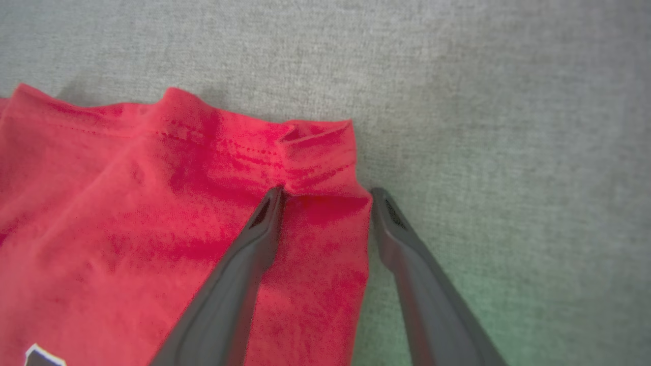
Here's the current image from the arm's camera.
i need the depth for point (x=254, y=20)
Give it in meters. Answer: 0.122 m.
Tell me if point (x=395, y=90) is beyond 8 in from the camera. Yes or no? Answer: No.
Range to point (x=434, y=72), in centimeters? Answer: 10.2 cm.
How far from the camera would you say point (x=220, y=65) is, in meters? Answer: 0.126 m.
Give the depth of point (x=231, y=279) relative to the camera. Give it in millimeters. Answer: 67 mm.
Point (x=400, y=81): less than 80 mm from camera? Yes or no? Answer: No.
